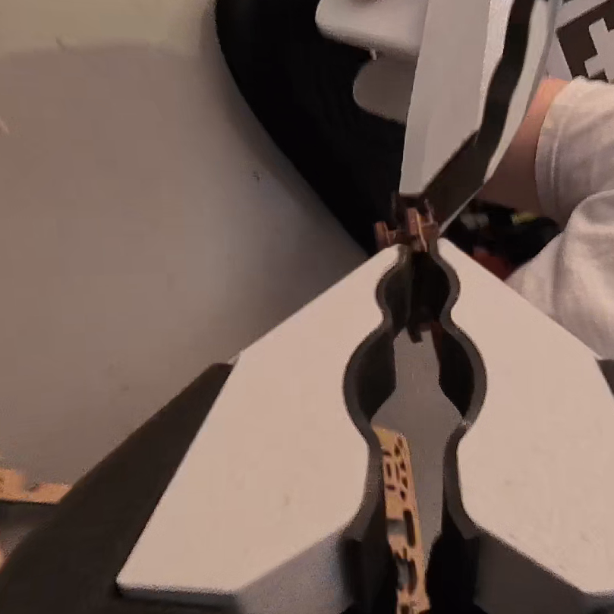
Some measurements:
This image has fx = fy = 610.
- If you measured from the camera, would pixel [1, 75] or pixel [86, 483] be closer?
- Pixel [86, 483]
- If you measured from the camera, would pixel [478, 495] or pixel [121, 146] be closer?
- Pixel [478, 495]
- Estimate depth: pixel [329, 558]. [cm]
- 7.0 centimetres
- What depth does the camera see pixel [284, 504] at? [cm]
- 7.6 centimetres
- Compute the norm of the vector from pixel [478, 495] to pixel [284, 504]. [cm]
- 2.3 centimetres
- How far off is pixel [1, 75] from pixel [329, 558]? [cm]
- 15.3 centimetres
